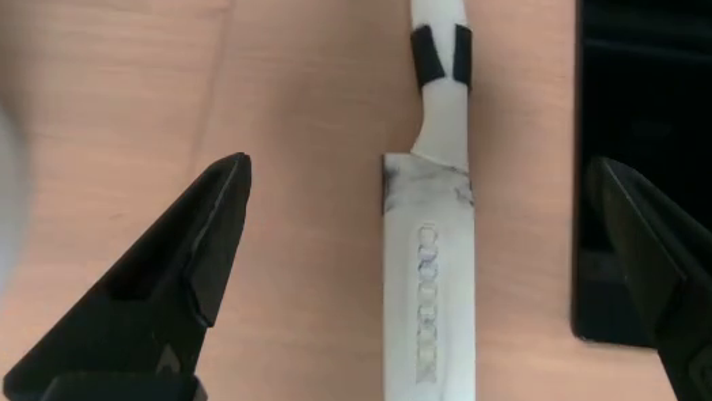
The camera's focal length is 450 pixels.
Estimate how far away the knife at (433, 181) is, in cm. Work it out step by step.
Actual size ≈ 4.5 cm
Edge pixels: (383, 181), (469, 181)
Size in pixels = 469 − 383 = 86 px
Depth = focal length × actual size ÷ size in pixels = 450 × 4.5 ÷ 86 = 23.5 cm
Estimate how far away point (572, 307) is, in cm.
23.2
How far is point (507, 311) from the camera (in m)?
0.229
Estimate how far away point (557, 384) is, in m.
0.222
